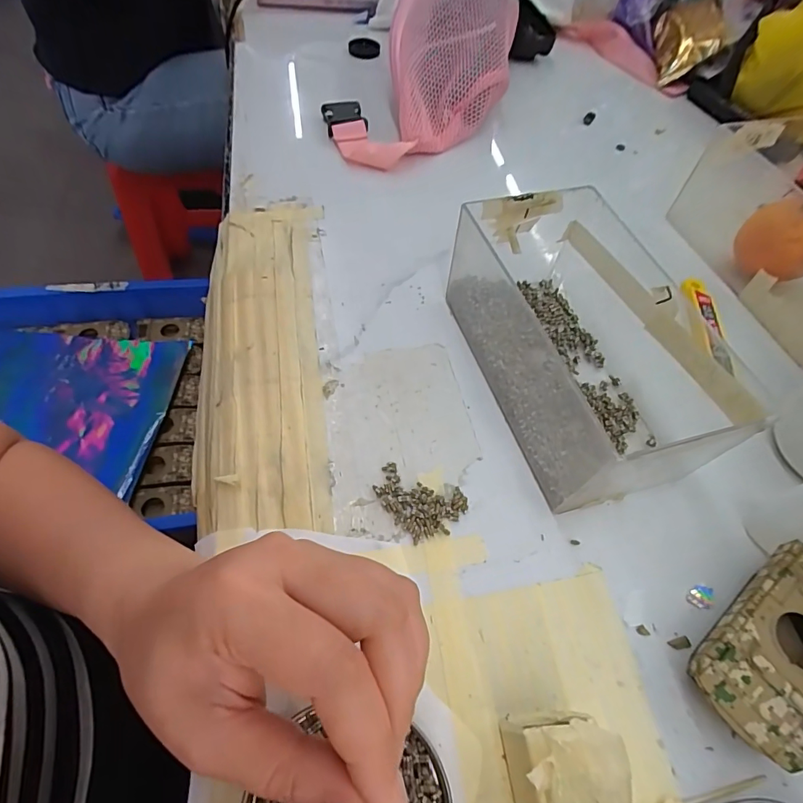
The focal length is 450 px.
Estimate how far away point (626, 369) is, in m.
0.24
